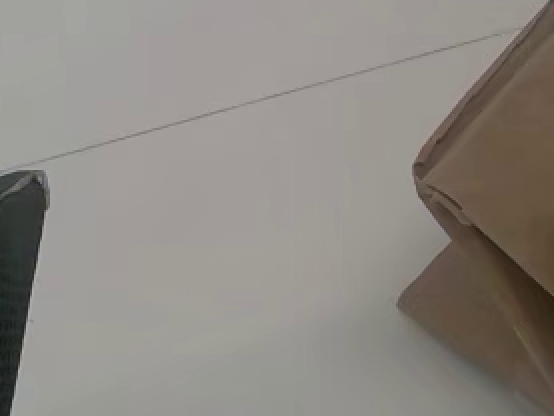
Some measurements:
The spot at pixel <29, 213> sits 10 cm from the camera.
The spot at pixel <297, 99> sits 27 cm from the camera.
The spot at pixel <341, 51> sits 27 cm from the camera.
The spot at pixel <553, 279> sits 11 cm from the camera.
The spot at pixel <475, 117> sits 12 cm from the camera.
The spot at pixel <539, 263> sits 11 cm from the camera.
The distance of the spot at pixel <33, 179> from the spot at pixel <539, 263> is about 7 cm.
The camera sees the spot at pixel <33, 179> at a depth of 10 cm.
